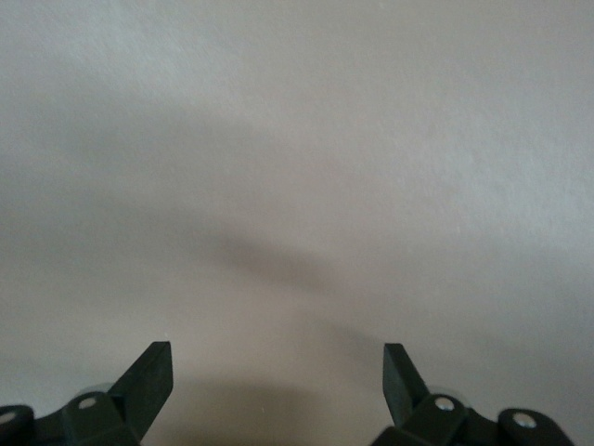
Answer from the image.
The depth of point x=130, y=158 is 10 in.
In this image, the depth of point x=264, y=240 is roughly 10 in.
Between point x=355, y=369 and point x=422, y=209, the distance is 5 in.
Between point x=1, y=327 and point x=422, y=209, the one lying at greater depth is point x=1, y=327.
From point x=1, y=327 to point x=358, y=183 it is 12 in.
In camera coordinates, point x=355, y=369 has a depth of 11 in.
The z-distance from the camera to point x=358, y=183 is 10 in.
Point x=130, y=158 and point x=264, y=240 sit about 4 in from each other.
